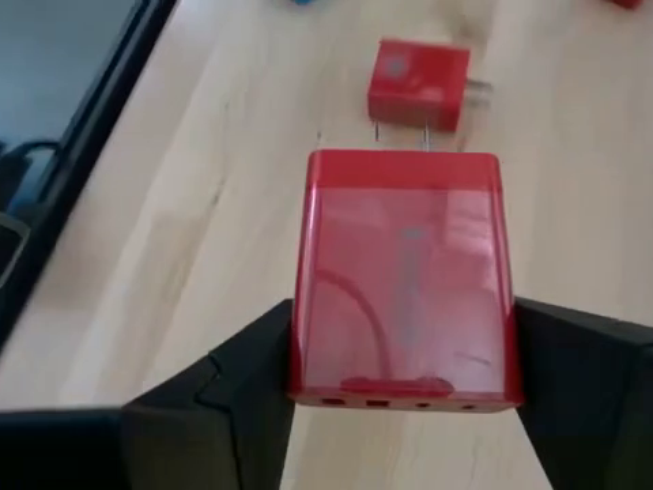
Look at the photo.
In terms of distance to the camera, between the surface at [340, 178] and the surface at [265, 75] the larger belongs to the surface at [265, 75].
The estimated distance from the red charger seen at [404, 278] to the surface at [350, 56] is 10 inches.
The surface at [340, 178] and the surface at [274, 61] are 10 inches apart.
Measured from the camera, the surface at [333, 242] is 4 inches away.
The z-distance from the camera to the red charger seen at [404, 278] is 3 inches.
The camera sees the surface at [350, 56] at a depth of 12 inches.
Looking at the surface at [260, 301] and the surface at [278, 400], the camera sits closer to the surface at [278, 400].
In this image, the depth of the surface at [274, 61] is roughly 12 inches.
